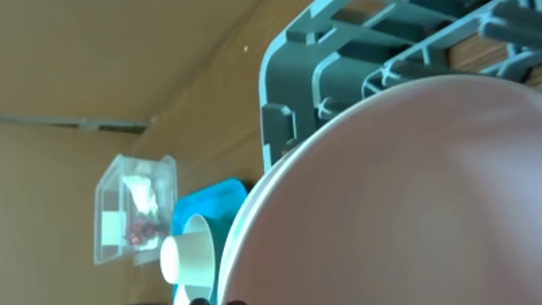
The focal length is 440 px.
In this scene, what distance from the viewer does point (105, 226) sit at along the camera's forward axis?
39.22 inches

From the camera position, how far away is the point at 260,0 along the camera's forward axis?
554 mm

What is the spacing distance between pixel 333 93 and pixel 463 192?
0.686 ft

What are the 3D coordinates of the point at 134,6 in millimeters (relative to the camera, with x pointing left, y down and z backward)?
(173, -184, -536)

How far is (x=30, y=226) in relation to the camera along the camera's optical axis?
103.0 centimetres

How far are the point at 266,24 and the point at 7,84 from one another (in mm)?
504

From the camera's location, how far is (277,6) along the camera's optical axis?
519 mm

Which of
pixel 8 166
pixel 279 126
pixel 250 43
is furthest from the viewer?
pixel 8 166

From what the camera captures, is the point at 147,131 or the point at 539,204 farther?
the point at 147,131

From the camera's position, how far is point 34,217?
1.038 metres

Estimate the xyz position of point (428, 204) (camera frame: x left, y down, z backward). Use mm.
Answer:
(-47, 16, -139)

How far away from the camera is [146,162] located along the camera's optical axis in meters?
0.813

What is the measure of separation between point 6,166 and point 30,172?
0.059m

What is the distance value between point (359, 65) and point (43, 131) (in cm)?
101.6

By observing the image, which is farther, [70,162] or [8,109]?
[70,162]

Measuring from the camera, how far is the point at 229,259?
10.1 centimetres

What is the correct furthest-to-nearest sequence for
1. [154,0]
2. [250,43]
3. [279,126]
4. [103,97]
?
[103,97], [250,43], [154,0], [279,126]

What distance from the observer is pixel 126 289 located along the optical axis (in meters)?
1.112

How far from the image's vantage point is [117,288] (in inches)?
43.46

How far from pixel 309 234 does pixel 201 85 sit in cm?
63.5

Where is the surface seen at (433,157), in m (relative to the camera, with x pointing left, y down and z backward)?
(-0.046, 0.001, -0.133)

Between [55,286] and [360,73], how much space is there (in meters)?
1.002

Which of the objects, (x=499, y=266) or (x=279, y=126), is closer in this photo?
(x=499, y=266)
